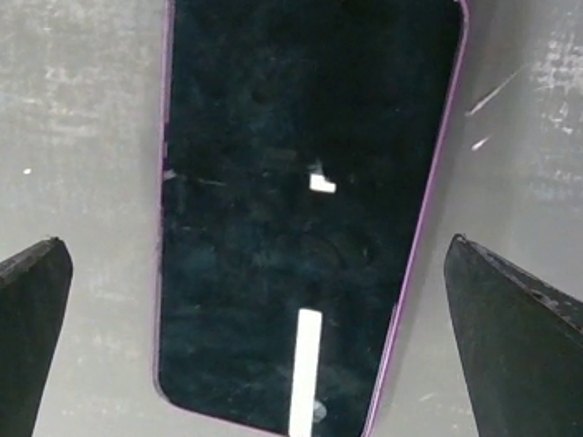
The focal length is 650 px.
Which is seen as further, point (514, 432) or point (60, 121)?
point (60, 121)

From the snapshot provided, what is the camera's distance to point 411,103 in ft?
0.501

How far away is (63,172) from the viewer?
0.622 ft

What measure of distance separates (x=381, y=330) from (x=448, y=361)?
1.06 inches

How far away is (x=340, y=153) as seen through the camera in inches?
6.37

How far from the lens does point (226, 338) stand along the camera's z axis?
19.7 centimetres

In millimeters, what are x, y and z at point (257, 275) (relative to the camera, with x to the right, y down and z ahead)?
(-10, 16, 184)

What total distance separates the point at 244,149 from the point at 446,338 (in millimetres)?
82

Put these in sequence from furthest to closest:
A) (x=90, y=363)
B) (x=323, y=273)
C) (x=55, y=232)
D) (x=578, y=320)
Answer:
(x=90, y=363) > (x=55, y=232) > (x=323, y=273) > (x=578, y=320)

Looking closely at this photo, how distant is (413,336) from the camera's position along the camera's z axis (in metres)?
0.196

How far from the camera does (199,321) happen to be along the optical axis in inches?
7.72

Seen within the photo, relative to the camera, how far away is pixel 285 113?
16.0 cm

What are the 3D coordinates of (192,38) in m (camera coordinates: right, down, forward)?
(-0.024, -0.044, 0.155)

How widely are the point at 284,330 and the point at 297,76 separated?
0.249 feet

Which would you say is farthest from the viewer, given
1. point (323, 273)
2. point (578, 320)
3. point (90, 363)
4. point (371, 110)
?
point (90, 363)

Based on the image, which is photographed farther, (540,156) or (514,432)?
(540,156)

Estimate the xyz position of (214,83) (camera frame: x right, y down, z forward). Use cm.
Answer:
(-1.9, -3.4, 15.9)

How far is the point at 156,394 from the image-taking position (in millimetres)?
224

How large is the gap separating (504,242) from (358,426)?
0.073 meters

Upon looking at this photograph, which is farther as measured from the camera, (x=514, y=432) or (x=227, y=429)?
(x=227, y=429)

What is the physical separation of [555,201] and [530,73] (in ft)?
0.114

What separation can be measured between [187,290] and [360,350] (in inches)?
2.07

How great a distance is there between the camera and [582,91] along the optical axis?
0.507 ft
